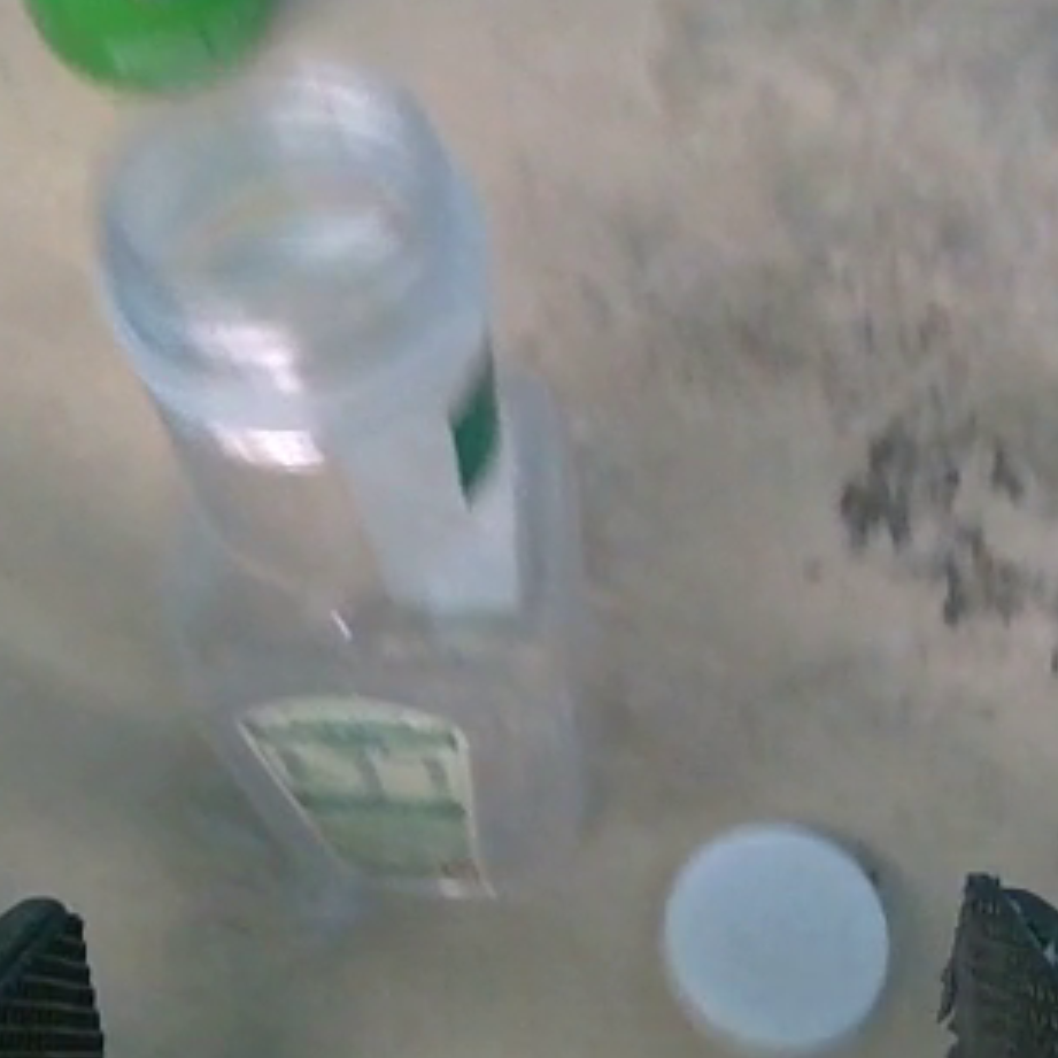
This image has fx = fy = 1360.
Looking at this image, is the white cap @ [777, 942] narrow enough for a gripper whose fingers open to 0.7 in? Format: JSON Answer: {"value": false}
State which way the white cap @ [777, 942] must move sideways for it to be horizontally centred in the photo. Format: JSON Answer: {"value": "left"}
